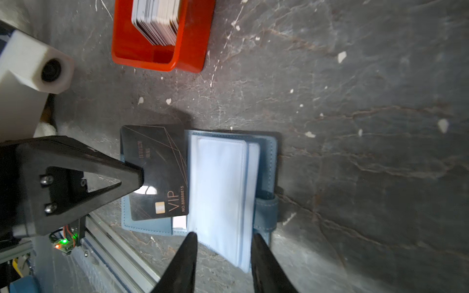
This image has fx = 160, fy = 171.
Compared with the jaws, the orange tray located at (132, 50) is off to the left.
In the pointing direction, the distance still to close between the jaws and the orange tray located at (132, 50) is 13.2 centimetres.
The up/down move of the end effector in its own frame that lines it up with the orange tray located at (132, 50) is 9.5 centimetres up.
